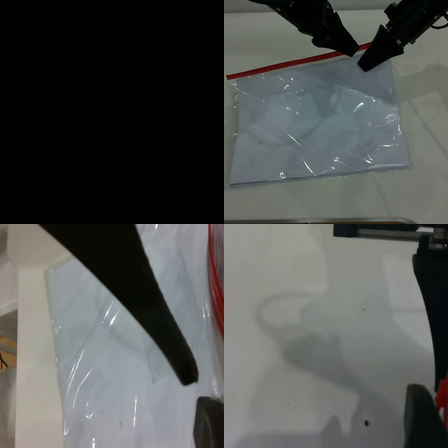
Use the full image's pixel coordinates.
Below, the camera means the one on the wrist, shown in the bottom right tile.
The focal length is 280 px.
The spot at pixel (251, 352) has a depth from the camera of 26 centimetres.
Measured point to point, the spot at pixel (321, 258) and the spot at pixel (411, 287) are 10 centimetres apart.
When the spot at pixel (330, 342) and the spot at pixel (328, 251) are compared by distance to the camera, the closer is the spot at pixel (330, 342).
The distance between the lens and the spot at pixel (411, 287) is 31 centimetres.
